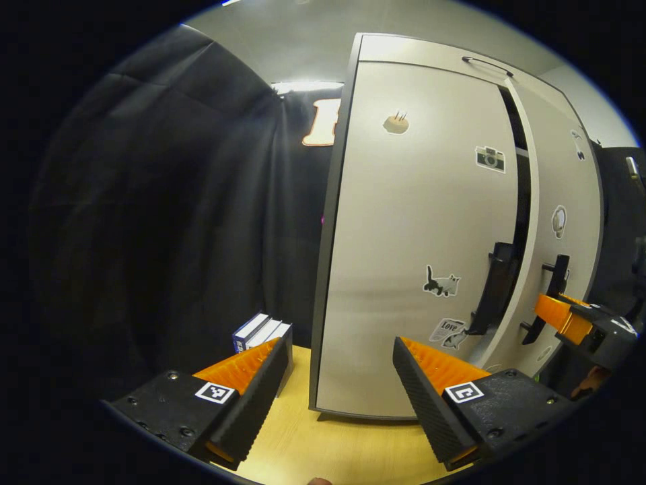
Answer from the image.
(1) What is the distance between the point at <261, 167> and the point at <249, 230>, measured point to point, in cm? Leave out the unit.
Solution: 32.1
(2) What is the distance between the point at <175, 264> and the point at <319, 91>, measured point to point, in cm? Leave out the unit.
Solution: 107.4
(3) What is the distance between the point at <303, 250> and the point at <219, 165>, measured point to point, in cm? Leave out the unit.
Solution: 53.5
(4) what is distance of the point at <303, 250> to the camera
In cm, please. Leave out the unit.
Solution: 94.5
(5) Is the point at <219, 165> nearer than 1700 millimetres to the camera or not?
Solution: yep
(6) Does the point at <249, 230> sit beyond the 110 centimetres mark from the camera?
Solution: nope
